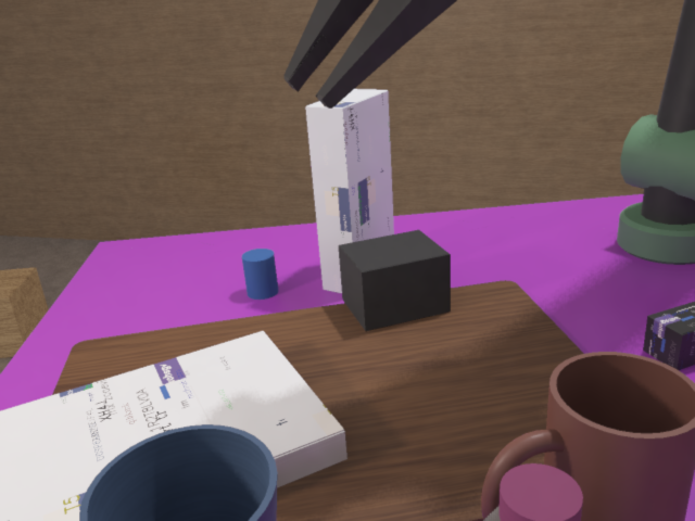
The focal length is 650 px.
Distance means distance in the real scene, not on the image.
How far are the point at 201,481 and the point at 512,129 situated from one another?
8.274 feet

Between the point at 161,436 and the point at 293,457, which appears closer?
the point at 161,436

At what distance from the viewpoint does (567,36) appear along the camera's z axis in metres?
2.435

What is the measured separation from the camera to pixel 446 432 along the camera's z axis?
420 mm

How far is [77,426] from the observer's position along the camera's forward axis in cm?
41.7

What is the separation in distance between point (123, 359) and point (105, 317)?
9.2cm

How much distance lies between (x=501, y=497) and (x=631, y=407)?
0.119 metres

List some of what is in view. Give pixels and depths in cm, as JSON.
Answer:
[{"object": "box", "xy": [394, 279], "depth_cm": 53.3}, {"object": "cylinder", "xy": [260, 274], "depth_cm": 60.7}]

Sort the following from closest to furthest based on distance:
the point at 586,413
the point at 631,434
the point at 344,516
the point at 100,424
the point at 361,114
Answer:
1. the point at 631,434
2. the point at 586,413
3. the point at 344,516
4. the point at 100,424
5. the point at 361,114

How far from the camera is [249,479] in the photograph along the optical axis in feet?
0.975

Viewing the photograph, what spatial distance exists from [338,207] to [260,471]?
32.6cm

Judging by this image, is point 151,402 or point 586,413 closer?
point 586,413

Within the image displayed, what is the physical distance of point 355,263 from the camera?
0.537 m

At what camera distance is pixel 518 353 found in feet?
1.636

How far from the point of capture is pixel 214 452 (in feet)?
0.991

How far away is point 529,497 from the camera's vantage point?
241mm

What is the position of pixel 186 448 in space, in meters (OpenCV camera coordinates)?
(-0.075, 0.088, 0.301)

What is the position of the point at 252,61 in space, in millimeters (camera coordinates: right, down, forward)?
(-414, -867, 2809)
